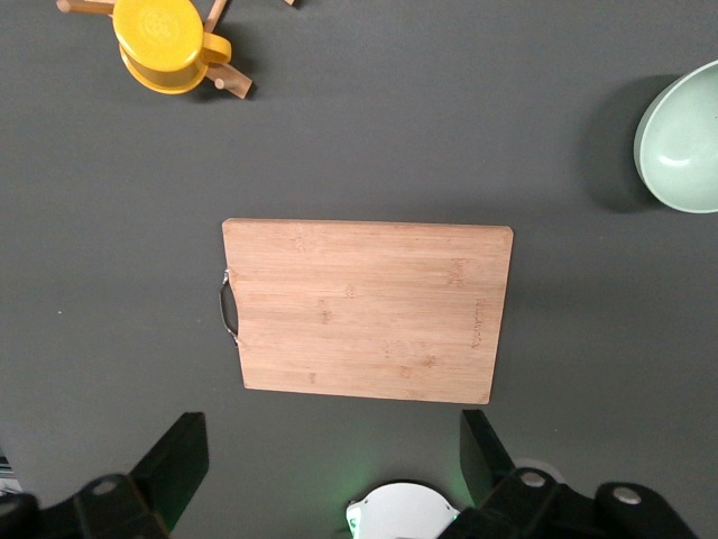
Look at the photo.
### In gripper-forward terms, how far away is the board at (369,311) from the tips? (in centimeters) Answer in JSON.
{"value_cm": 36.6}

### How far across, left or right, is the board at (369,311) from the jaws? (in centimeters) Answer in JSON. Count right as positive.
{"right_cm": 1.9}

